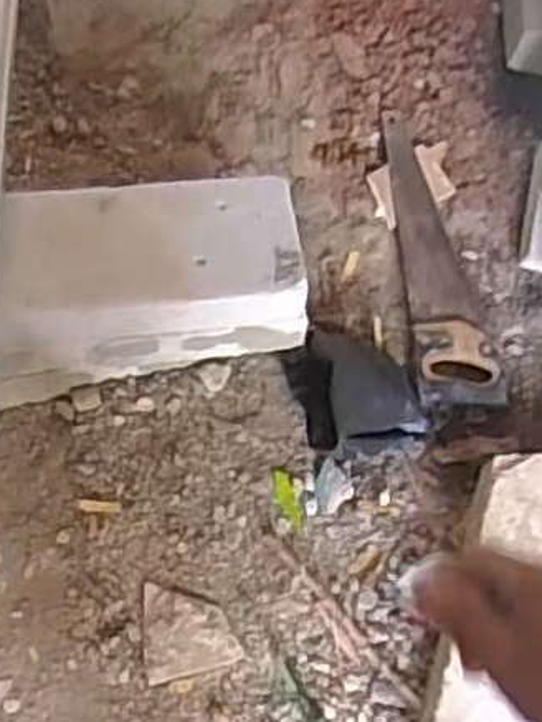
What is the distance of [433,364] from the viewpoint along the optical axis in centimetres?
148.1

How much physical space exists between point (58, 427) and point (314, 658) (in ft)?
1.57

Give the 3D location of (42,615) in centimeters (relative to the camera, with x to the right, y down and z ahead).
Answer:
(-30.1, 33.6, 127.6)

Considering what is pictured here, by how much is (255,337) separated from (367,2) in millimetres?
657

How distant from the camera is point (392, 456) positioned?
143.1cm

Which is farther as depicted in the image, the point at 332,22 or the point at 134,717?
the point at 332,22

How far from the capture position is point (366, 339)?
4.978 ft

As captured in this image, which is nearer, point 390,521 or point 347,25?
point 390,521

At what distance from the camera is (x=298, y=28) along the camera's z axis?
1.72 m

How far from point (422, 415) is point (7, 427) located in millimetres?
588

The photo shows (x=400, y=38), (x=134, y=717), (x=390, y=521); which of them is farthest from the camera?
(x=400, y=38)

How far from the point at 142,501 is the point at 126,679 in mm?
246

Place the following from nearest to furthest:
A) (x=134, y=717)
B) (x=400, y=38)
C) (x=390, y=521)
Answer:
(x=134, y=717) < (x=390, y=521) < (x=400, y=38)

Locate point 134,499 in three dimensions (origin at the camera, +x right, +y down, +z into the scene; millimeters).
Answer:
(-189, 193, 1366)

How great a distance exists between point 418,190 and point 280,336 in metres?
0.39

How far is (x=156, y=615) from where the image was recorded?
50.77 inches

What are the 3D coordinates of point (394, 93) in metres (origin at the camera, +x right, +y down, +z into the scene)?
(0.191, -0.421, 1.663)

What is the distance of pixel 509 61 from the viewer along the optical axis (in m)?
1.64

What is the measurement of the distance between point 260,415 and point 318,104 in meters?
0.55

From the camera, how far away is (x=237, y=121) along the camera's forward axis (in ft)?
5.55

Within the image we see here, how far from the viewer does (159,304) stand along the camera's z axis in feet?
4.30

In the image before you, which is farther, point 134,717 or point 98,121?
point 98,121

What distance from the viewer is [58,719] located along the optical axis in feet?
4.00
